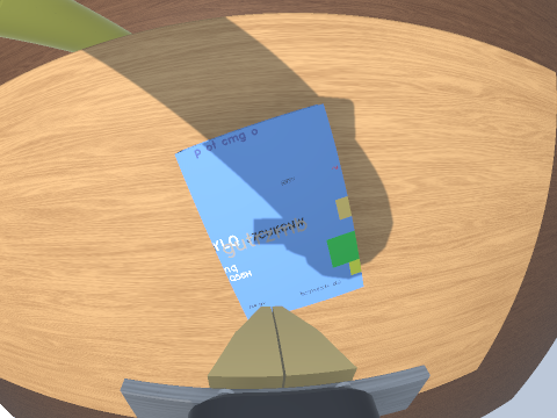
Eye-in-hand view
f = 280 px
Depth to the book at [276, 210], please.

Around 240 mm

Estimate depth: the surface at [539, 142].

Around 269 mm

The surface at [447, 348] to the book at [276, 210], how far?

Around 421 mm

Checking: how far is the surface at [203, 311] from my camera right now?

Around 297 mm

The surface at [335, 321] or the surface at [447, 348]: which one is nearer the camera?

The surface at [335, 321]

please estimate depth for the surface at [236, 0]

Around 882 mm

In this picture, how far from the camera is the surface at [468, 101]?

Around 242 mm

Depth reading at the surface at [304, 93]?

Around 228 mm

